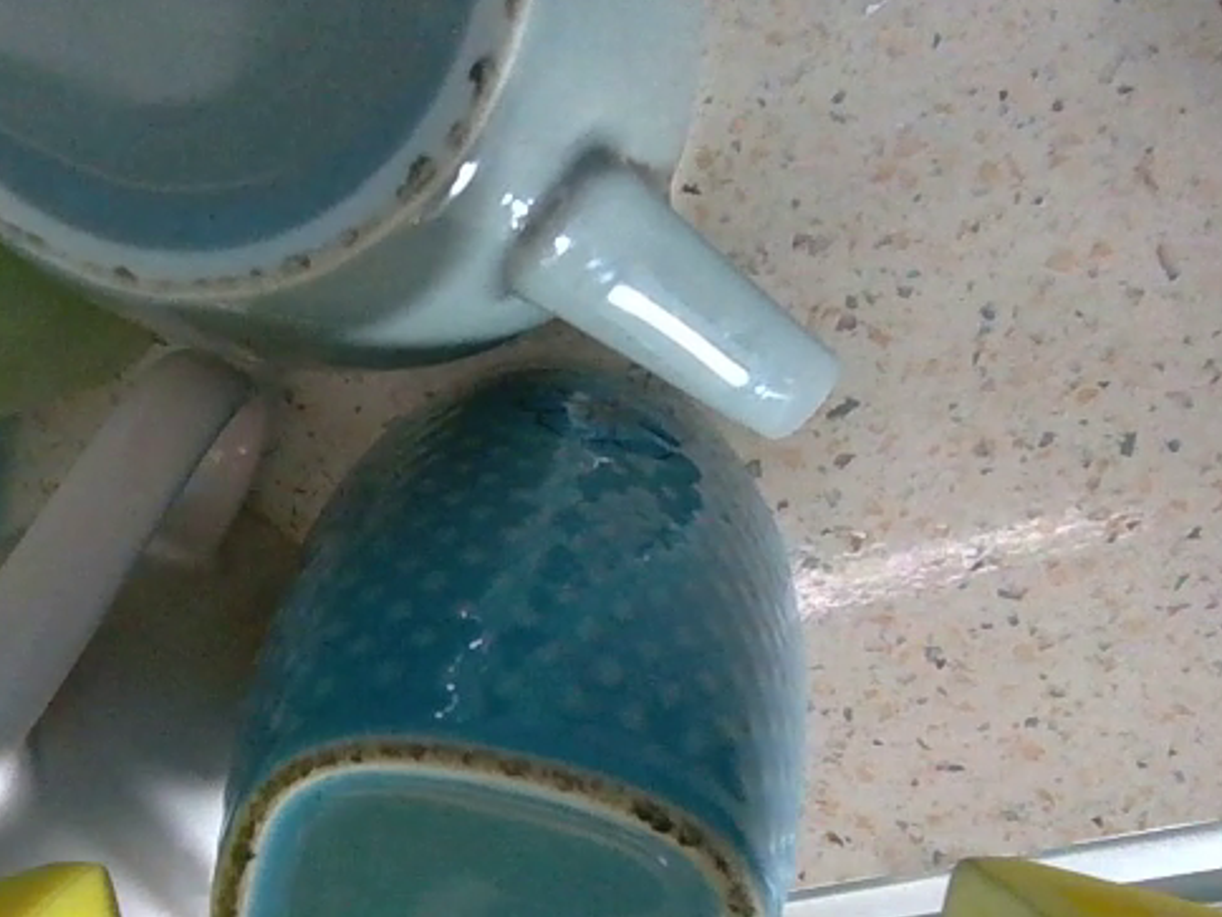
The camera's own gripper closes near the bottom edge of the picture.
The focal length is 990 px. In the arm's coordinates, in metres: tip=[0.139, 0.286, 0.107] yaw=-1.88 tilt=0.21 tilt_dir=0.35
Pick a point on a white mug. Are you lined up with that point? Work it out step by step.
White mug: pixel (34, 615)
Going straight down, the gripper lands at: (530, 915)
Gap right in the picture ≈ -0.062 m
Gap up in the picture ≈ 0.020 m
Picture right, in the arm's axes = (cos(yaw), sin(yaw)) = (cos(-1.88), sin(-1.88)) = (-0.304, -0.953)
Picture up, in the arm's axes = (-sin(yaw), cos(yaw)) = (0.953, -0.304)
Move = gap right × picture right + gap up × picture up = -0.062 × (-0.304, -0.953) + 0.020 × (0.953, -0.304) = (0.038, 0.053) m
Target = tip + move = (0.139, 0.286) + (0.038, 0.053) = (0.177, 0.339) m
Distance to move = √(0.038² + 0.053²) = 0.065 m
Lined up (within 0.02 m)? 0.065 ≥ 0.02, so no
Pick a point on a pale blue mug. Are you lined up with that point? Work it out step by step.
Pale blue mug: pixel (210, 109)
Going straight down, the gripper lands at: (530, 915)
Gap right in the picture ≈ -0.023 m
Gap up in the picture ≈ 0.070 m
Picture right, in the arm's axes = (cos(yaw), sin(yaw)) = (cos(-1.88), sin(-1.88)) = (-0.304, -0.953)
Picture up, in the arm's axes = (-sin(yaw), cos(yaw)) = (0.953, -0.304)
Move = gap right × picture right + gap up × picture up = -0.023 × (-0.304, -0.953) + 0.070 × (0.953, -0.304) = (0.074, 0.001) m
Target = tip + move = (0.139, 0.286) + (0.074, 0.001) = (0.213, 0.287) m
Distance to move = √(0.074² + 0.001²) = 0.074 m
Lined up (within 0.02 m)? 0.074 ≥ 0.02, so no
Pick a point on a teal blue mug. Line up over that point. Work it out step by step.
Teal blue mug: pixel (513, 766)
Going straight down, the gripper lands at: (530, 915)
Gap right in the picture ≈ -0.001 m
Gap up in the picture ≈ 0.020 m
Picture right, in the arm's axes = (cos(yaw), sin(yaw)) = (cos(-1.88), sin(-1.88)) = (-0.304, -0.953)
Picture up, in the arm's axes = (-sin(yaw), cos(yaw)) = (0.953, -0.304)
Move = gap right × picture right + gap up × picture up = -0.001 × (-0.304, -0.953) + 0.020 × (0.953, -0.304) = (0.019, -0.005) m
Target = tip + move = (0.139, 0.286) + (0.019, -0.005) = (0.158, 0.281) m
Distance to move = √(0.019² + (-0.005)²) = 0.01965 m
Lined up already (within 0.02 m)? 0.01965 < 0.02, so yes
